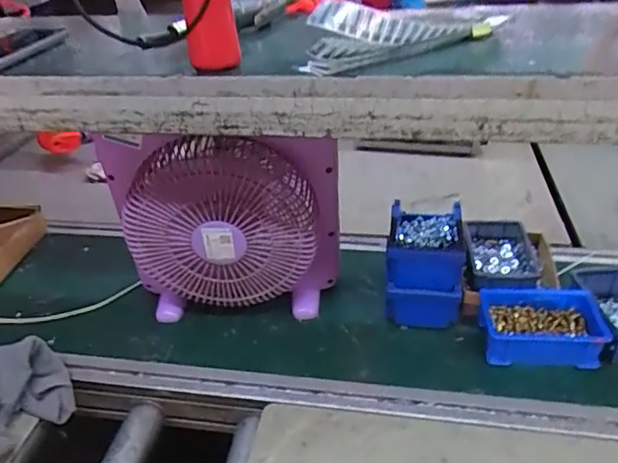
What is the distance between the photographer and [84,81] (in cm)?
51.8

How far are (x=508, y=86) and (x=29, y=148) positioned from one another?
3.682 ft

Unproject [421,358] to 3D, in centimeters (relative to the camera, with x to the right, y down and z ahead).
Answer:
(15.3, 17.2, 72.8)

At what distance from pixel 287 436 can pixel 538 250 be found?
53.6 cm

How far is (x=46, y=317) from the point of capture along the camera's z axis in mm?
806

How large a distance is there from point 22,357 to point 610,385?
75.5cm

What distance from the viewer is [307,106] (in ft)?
1.673

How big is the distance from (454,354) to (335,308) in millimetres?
187

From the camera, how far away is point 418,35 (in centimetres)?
57.6

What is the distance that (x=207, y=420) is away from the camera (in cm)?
71.5

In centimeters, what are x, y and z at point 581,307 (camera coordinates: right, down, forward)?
(37.9, 10.6, 74.6)

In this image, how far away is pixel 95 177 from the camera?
1153 millimetres

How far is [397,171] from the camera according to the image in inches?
48.60

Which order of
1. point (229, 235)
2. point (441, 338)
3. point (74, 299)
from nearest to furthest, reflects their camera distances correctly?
point (229, 235)
point (441, 338)
point (74, 299)

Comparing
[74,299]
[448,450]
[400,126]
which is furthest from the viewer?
[74,299]

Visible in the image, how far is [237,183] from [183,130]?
0.413 ft

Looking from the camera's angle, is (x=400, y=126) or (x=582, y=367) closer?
(x=400, y=126)

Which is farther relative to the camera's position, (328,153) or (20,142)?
(20,142)

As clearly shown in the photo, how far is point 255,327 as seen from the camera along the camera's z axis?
0.784 meters

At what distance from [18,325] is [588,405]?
2.605 ft

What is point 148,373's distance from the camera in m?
0.720

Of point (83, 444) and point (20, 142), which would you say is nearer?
point (20, 142)

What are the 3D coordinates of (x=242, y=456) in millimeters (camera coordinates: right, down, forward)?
(-77, 261, 620)
